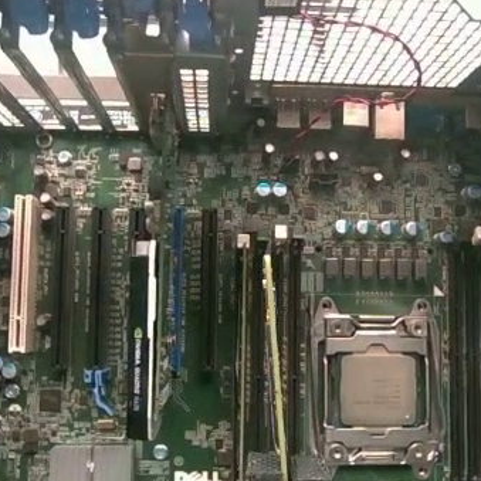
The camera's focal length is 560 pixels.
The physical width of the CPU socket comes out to 70 mm.
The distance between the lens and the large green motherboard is 322 mm.
